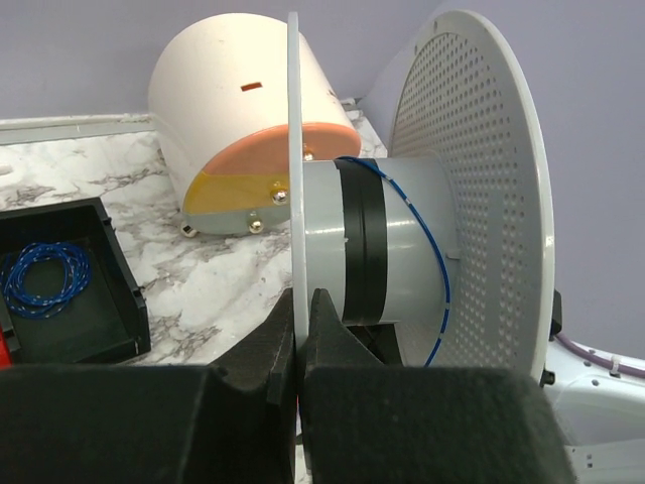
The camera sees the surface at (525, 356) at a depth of 11.6 cm.
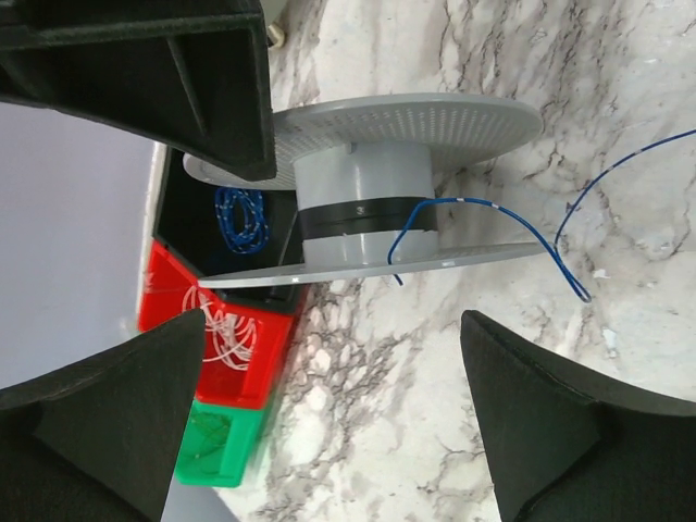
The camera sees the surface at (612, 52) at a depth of 25.5 cm.
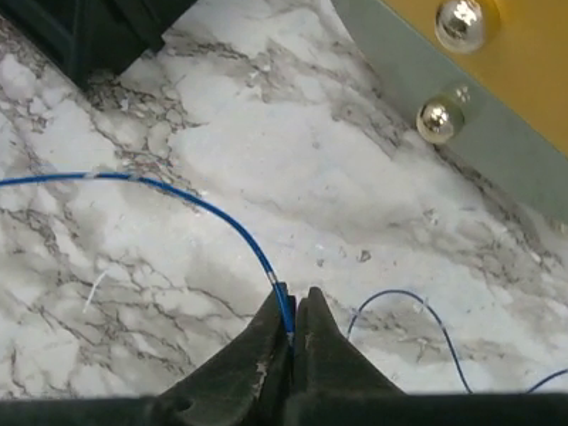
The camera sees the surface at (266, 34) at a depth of 37.2 cm.
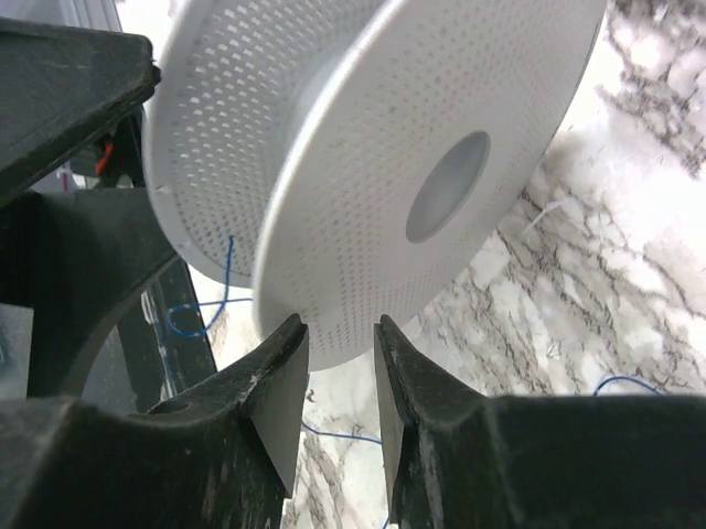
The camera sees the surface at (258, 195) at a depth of 18.4 cm.
